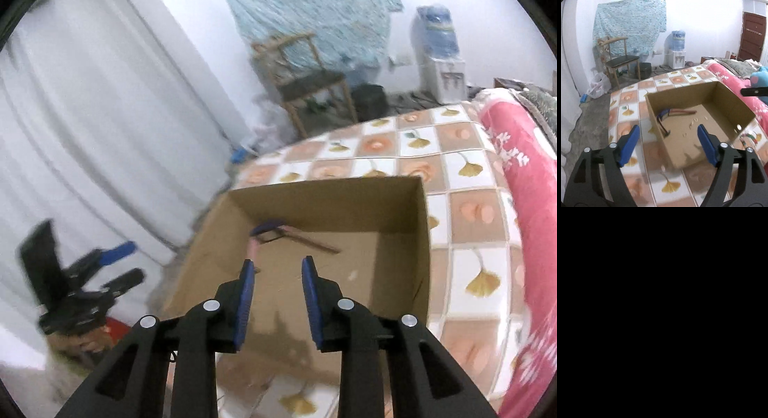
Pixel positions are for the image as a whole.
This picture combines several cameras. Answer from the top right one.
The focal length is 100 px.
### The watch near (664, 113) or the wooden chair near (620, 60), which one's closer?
watch

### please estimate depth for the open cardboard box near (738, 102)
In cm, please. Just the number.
27.9

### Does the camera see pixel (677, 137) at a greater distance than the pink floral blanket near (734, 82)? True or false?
False.

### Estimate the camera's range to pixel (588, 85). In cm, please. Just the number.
113.2

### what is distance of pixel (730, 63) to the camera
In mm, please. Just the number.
632

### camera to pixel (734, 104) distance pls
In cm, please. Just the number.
30.1

